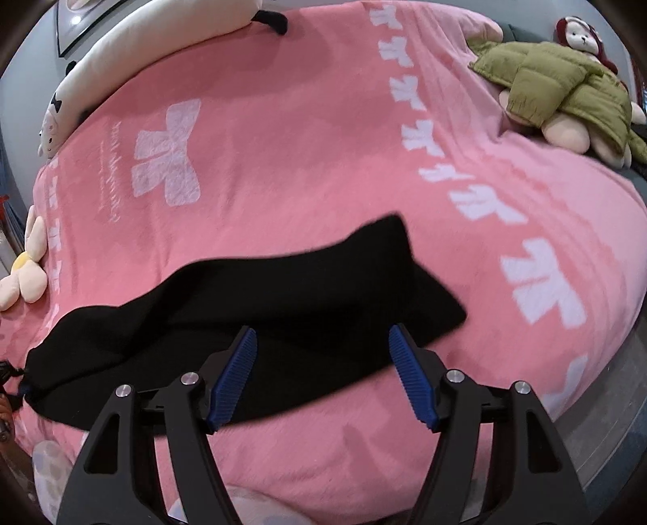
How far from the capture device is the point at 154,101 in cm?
45.2

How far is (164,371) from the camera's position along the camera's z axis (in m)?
0.199

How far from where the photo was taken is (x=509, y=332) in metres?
0.151

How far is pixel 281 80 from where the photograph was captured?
1.546ft

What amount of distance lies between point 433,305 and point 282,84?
56.9 centimetres

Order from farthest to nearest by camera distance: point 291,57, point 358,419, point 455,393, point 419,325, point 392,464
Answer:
point 291,57 > point 419,325 > point 358,419 > point 392,464 > point 455,393

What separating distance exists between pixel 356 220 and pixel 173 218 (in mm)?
428

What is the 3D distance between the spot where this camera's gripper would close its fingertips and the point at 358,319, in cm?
6.6

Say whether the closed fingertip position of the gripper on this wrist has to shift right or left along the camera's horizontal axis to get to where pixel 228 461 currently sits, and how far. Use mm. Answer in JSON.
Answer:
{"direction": "left", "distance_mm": 74}

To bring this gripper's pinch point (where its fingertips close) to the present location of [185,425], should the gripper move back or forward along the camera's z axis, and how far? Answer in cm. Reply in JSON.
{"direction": "back", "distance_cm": 7.9}

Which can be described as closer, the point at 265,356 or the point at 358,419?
the point at 358,419

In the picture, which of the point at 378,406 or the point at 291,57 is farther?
the point at 291,57

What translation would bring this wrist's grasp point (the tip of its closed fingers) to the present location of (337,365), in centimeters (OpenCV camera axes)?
(1.0, 4.2, 4.8)

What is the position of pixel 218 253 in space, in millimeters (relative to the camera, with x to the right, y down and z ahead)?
(-171, -15, 388)

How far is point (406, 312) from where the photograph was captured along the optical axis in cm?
18.6

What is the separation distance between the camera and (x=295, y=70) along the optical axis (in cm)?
46.8

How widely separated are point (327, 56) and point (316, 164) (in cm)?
31.4

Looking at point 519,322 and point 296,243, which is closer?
point 519,322

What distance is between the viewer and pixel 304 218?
0.380 meters

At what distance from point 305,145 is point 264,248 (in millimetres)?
272

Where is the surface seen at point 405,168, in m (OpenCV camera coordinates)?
(0.164, -0.185, 0.445)

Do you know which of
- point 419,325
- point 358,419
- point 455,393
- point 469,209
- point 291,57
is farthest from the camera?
point 291,57

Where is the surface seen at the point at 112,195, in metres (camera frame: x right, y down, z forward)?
(-0.574, -0.183, 0.483)

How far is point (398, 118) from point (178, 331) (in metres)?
0.587

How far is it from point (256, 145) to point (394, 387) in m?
0.512

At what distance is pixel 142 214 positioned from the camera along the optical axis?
497mm

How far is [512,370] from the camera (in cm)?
13.0
